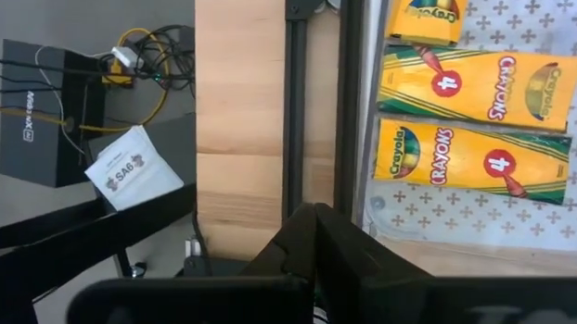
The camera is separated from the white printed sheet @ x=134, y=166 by one hundred eleven centimetres.
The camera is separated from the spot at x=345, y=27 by twenty-nine centimetres.
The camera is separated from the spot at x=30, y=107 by one hundred eighteen centimetres.
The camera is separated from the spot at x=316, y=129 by thirty-two centimetres.
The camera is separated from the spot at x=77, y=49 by one hundred thirty-eight centimetres.
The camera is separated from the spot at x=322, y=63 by thirty-two centimetres.
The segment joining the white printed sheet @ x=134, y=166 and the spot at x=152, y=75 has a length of forty-six centimetres.
